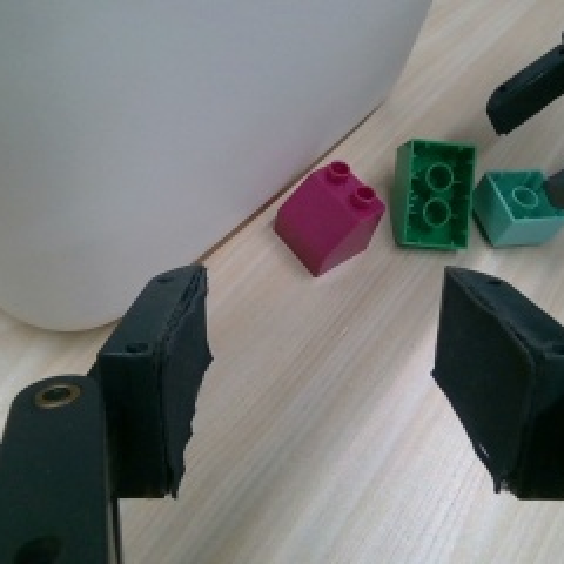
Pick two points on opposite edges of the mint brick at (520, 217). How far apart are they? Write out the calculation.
Actual size ≈ 3.8 cm
Endpoints: (520, 170), (520, 245)
Size in the image = 245 − 170 = 75 px
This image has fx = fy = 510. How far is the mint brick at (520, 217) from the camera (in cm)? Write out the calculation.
Distance from the camera = focal length × actual size / size in the image = 510 × 3.8 / 75 = 25.8 cm
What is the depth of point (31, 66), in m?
0.098
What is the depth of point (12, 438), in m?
0.061
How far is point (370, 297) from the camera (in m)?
0.221
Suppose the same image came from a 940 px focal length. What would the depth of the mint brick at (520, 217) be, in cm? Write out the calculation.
Distance from the camera = focal length × actual size / size in the image = 940 × 3.8 / 75 = 47.6 cm
